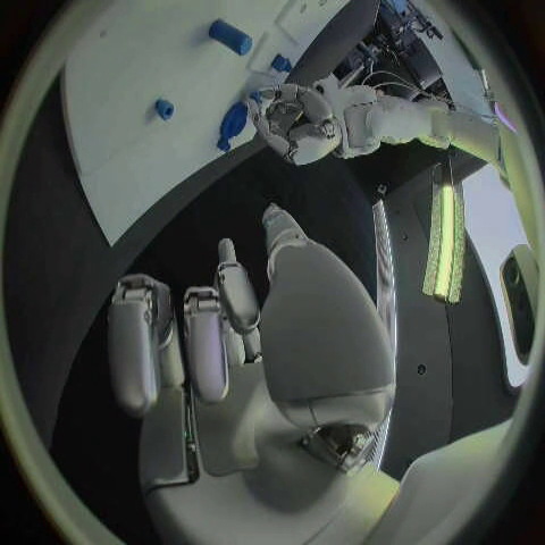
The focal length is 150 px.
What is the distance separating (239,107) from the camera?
7.78 inches

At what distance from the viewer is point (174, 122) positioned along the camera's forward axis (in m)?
0.123

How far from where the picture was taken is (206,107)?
0.148 meters

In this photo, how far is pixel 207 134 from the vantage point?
19.5cm

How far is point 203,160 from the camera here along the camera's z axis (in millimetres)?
244

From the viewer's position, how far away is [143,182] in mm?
142

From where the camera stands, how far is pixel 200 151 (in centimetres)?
21.4

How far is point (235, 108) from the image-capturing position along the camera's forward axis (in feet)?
0.639

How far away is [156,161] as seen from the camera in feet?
0.461
